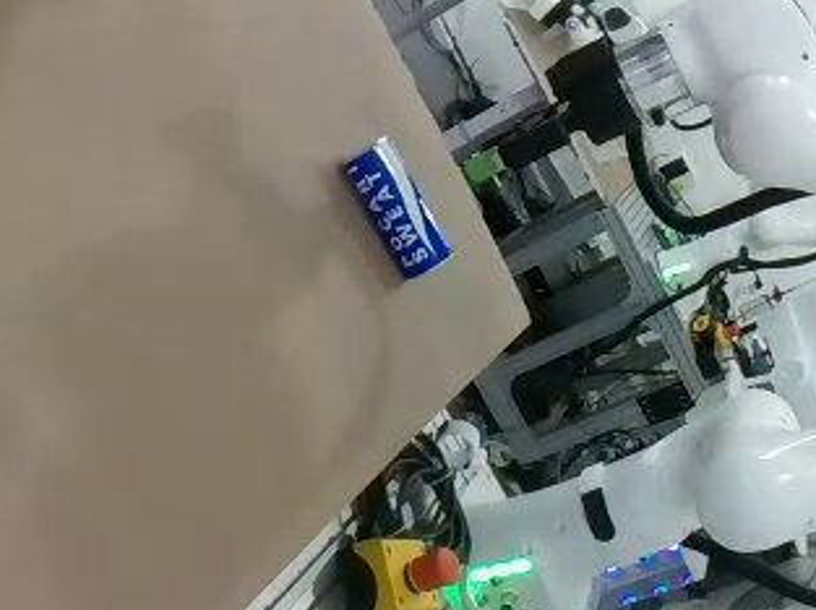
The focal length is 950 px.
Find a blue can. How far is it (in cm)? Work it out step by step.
Position in the image: (394, 207)
Opposite edges: (363, 153), (433, 269)
Size in pixels = sqrt((433 - 363)**2 + (269 - 153)**2) = 135 px
Real size ~ 13.1 cm
Depth = focal length * real size / size in pixels = 950 * 13.1 / 135 = 92.2 cm
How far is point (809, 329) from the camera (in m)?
2.785
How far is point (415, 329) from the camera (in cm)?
88.7
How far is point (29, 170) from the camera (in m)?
0.515
